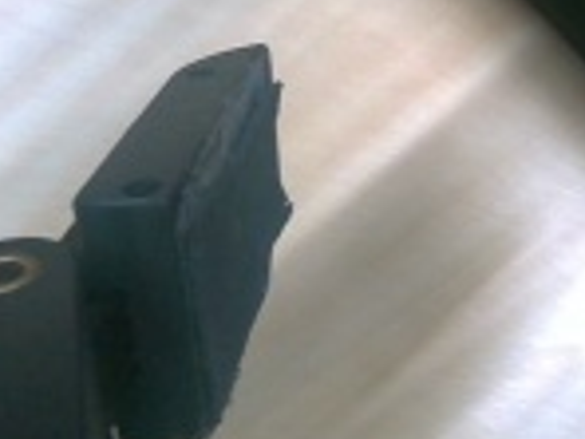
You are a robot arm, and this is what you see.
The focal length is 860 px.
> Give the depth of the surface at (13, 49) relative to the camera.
Its depth is about 14.1 cm.
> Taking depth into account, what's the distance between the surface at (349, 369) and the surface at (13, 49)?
Straight line: 7.2 cm.
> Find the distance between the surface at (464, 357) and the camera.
13.9 cm or so.
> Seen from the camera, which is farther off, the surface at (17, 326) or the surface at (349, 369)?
The surface at (349, 369).
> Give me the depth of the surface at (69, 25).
Close to 14.1 cm.
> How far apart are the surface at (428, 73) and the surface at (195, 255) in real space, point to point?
They're about 7.4 cm apart.
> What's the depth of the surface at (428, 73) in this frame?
14.2 cm.
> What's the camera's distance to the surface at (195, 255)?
8.0 cm or so.
